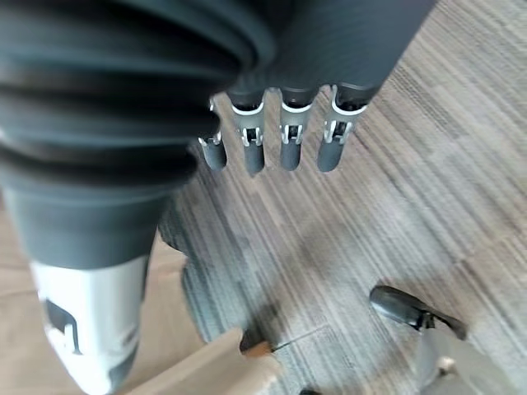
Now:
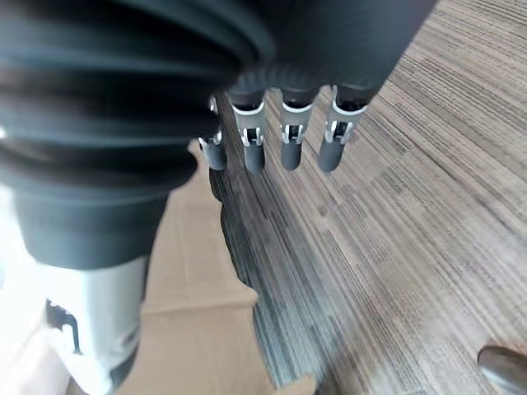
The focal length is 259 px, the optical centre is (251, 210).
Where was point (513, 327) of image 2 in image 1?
[396, 271]
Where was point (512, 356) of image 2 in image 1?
[394, 293]
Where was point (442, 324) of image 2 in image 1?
[346, 271]
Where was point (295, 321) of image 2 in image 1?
[223, 278]
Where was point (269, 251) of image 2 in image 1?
[197, 213]
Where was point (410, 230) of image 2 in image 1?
[327, 192]
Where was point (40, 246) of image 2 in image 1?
on the gripper
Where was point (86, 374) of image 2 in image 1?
on the gripper
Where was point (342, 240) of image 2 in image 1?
[269, 202]
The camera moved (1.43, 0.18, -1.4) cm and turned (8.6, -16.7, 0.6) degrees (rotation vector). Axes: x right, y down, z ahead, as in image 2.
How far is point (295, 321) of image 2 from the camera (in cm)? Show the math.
Same point in image 1: (223, 278)
Lens distortion: small
With the camera's turn undone = (223, 278) rotated by (-8.6, 16.7, -0.6) degrees = (301, 323)
Shift in x = 301 - 295 = 6 px, too small to triangulate
Estimated depth ≈ 70.9 cm
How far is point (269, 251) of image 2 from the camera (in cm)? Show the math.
Same point in image 1: (197, 213)
Lens distortion: small
With the camera's turn undone = (197, 213) rotated by (-8.6, 16.7, -0.6) degrees = (273, 252)
Shift in x = 273 - 269 = 4 px, too small to triangulate
Estimated depth ≈ 83.0 cm
